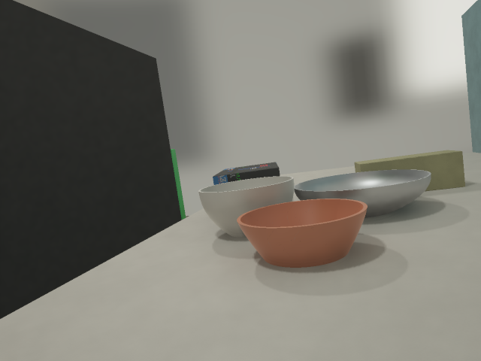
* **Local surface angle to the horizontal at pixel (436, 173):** 90°
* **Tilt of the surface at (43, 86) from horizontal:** 90°
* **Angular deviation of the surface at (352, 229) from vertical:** 26°
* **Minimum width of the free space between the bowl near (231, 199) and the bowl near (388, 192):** 7 mm
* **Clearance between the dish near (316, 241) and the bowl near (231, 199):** 9 mm
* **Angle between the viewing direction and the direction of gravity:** 85°
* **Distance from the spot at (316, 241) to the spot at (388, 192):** 165 mm
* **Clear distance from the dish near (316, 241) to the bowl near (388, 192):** 31 mm
